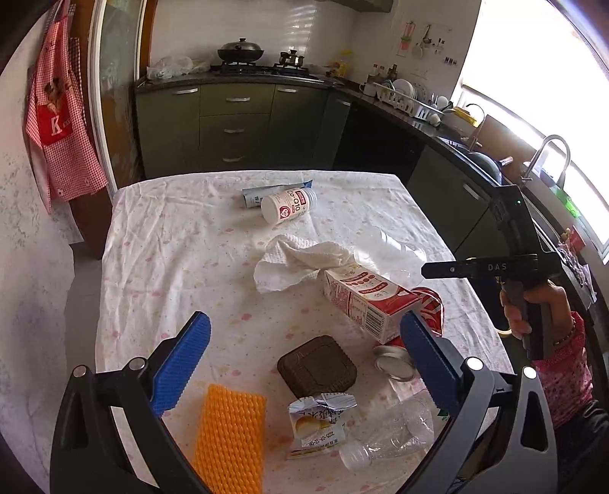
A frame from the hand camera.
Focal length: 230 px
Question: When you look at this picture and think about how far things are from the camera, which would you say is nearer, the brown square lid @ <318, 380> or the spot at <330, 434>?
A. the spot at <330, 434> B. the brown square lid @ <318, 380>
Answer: A

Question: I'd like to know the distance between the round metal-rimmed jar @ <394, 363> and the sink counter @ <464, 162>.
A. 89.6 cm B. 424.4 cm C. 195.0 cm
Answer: A

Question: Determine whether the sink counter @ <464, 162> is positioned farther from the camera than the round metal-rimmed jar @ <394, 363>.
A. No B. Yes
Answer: B

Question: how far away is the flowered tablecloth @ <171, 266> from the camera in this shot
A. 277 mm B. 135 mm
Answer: A

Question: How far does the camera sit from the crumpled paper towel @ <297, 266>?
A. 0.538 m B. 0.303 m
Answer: B

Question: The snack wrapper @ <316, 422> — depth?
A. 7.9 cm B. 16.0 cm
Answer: B

